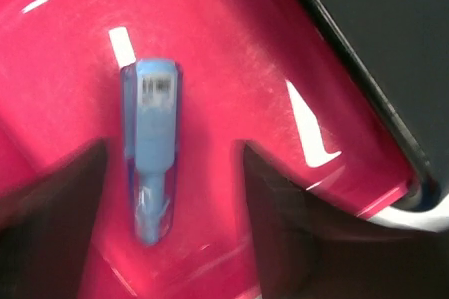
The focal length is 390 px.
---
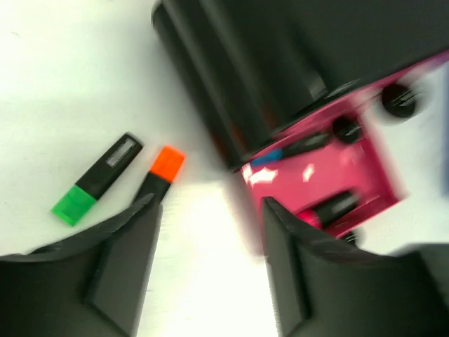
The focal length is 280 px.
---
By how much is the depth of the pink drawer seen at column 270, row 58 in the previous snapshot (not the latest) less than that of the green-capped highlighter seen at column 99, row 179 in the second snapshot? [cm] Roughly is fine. 9 cm
